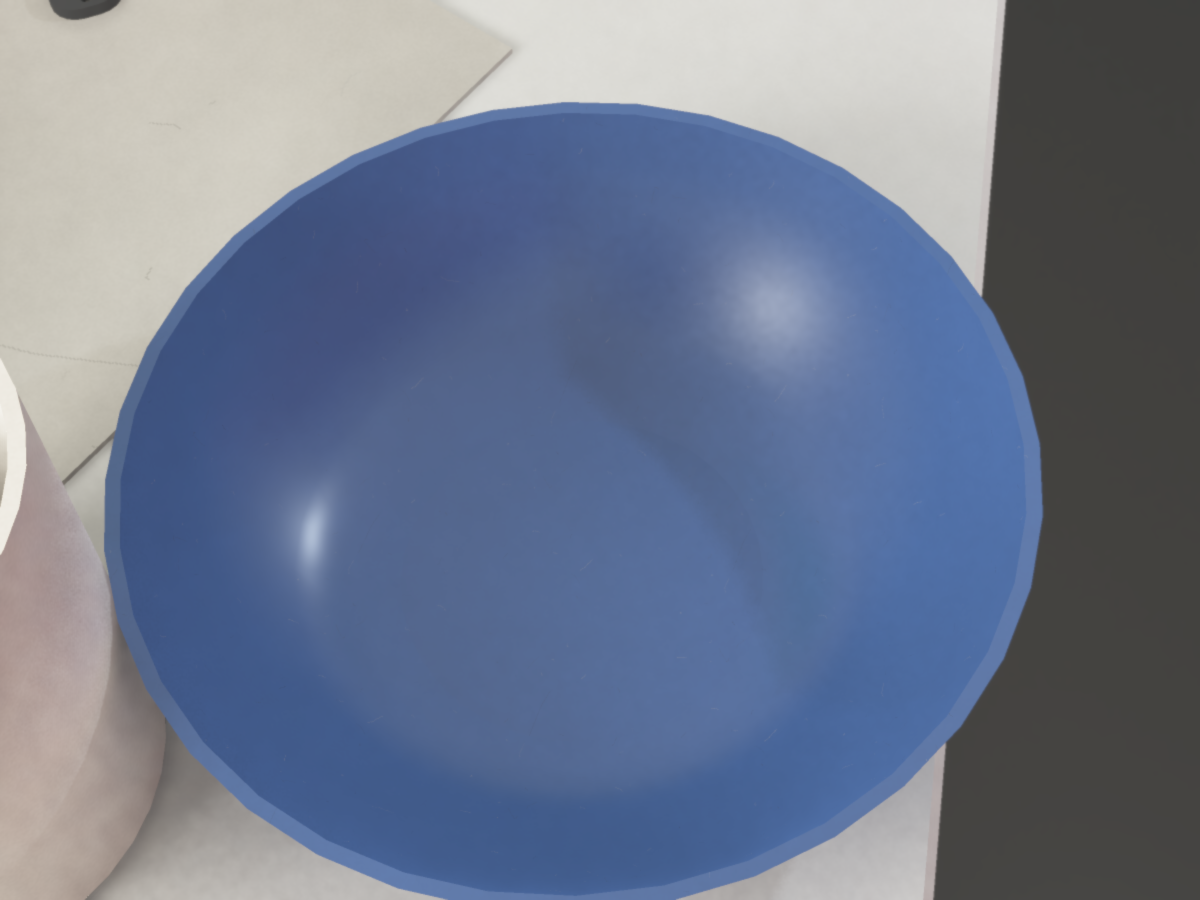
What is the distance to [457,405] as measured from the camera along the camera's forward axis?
1.558 ft

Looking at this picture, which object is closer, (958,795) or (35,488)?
(35,488)

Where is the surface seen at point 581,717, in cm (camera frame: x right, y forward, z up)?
(-0.4, 43.7, -5.3)

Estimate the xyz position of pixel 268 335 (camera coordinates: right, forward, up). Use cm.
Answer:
(-6.9, 45.4, 2.4)

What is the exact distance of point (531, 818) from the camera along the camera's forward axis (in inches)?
16.48

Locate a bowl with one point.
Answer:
[573,505]

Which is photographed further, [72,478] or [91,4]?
[91,4]

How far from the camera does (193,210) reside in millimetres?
511

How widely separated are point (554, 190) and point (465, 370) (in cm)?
4.3

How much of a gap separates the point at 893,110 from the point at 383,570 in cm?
16.9

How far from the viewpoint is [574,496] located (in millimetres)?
464

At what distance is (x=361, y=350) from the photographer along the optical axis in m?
0.467

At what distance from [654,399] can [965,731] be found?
0.649 m

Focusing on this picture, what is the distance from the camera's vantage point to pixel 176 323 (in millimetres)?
436

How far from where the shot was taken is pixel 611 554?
45.6 centimetres

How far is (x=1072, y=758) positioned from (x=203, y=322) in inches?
28.60

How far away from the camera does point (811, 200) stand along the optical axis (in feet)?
1.490

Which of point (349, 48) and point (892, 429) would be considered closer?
point (892, 429)
